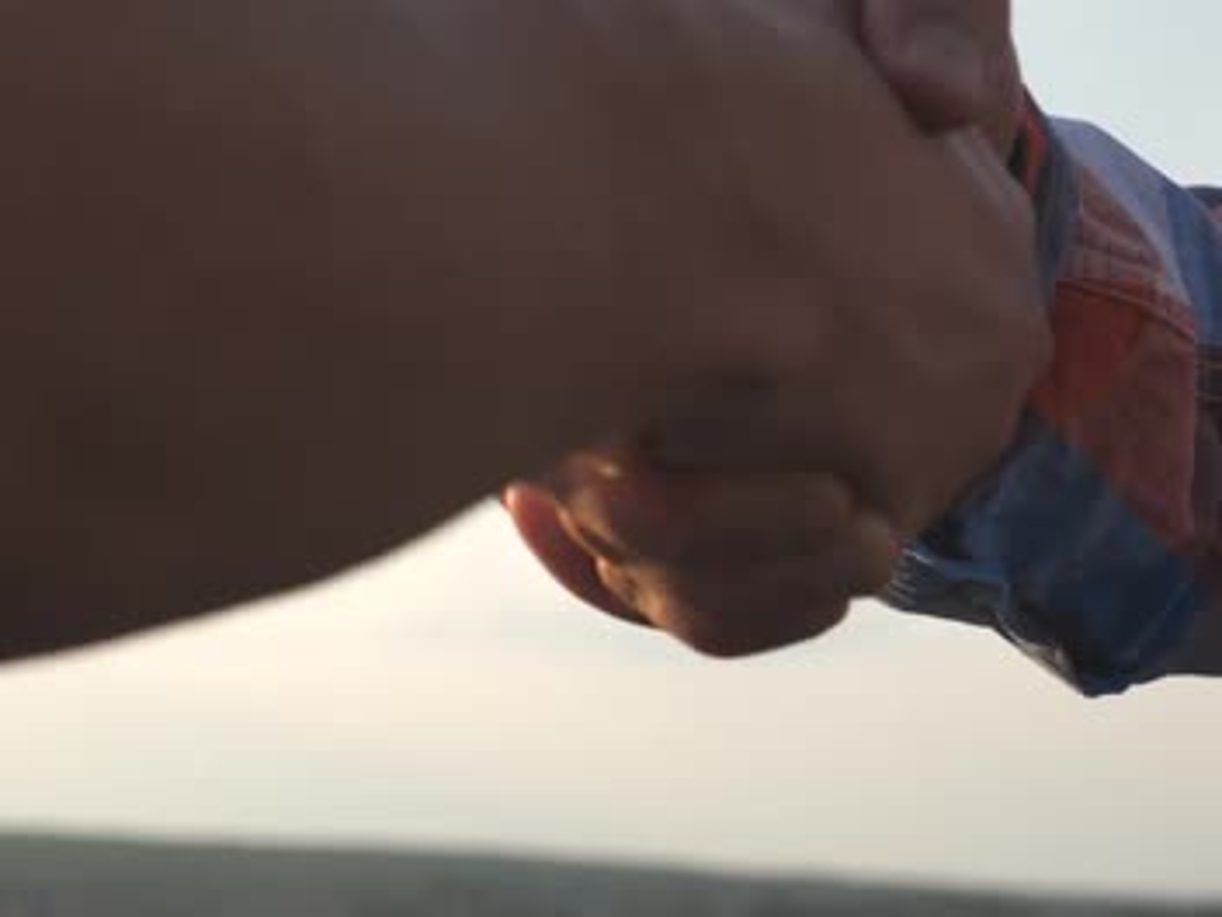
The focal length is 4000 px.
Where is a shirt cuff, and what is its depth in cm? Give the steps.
Position in the image: (1053, 515)
Edge pixels: (1025, 105), (1060, 675)
Size in pixels = √((1060 − 1025)² + (675 − 105)²) = 571 px
Real size ≈ 10.5 cm
Distance from the camera = focal length × real size ÷ size in pixels = 4000 × 10.5 ÷ 571 = 73.6 cm
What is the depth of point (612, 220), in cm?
54.6
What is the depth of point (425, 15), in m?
0.521
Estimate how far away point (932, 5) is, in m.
0.611
